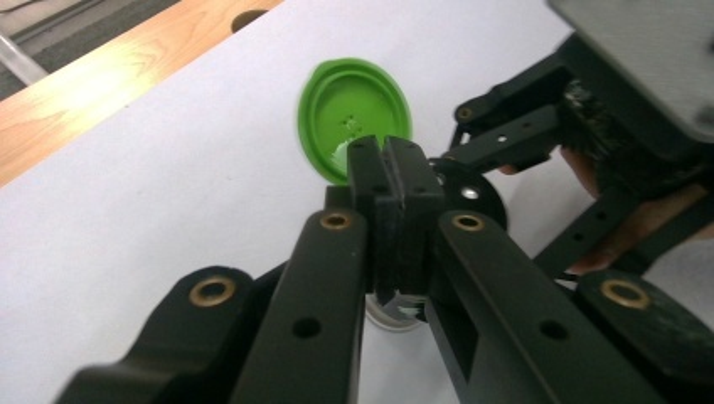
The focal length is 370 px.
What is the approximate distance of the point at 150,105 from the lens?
0.259 metres

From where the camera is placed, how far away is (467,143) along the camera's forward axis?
5.94 inches

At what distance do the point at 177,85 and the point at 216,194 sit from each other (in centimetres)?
10.2

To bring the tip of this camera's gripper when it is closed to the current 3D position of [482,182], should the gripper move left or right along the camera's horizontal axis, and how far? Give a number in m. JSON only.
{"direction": "right", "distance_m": 0.034}

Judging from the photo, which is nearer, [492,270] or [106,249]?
[492,270]

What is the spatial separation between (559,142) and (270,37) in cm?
24.5

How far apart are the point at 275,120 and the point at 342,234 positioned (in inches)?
8.03

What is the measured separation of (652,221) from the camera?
0.403 feet

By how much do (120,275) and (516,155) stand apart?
212mm

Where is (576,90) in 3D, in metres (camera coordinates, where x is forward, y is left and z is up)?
(0.124, -0.075, 0.039)

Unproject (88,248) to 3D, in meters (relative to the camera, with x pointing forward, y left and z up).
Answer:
(0.207, 0.154, -0.026)

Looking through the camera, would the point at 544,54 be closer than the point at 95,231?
No

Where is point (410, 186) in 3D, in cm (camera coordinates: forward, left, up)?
(8.7, -1.3, 0.4)

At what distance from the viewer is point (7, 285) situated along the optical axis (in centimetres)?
19.5

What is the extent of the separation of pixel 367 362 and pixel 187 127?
19.4 cm

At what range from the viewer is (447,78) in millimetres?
288

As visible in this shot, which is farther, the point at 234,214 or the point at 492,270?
the point at 234,214

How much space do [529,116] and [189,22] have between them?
31.6 cm

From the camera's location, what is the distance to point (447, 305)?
8.6 cm

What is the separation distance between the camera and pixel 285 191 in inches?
9.17

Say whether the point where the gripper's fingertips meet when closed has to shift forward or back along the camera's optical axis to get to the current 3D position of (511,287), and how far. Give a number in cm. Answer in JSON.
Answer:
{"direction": "back", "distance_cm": 4.6}

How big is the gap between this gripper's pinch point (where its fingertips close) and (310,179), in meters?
0.136

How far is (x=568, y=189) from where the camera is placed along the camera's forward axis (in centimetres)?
24.4

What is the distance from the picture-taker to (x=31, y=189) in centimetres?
22.3

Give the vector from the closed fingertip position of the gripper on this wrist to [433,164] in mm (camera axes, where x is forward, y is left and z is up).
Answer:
(9, -20, 7)

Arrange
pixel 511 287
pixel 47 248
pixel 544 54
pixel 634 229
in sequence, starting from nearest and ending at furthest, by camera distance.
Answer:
pixel 511 287 → pixel 634 229 → pixel 47 248 → pixel 544 54

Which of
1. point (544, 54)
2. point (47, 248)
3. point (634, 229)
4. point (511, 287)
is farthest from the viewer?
point (544, 54)
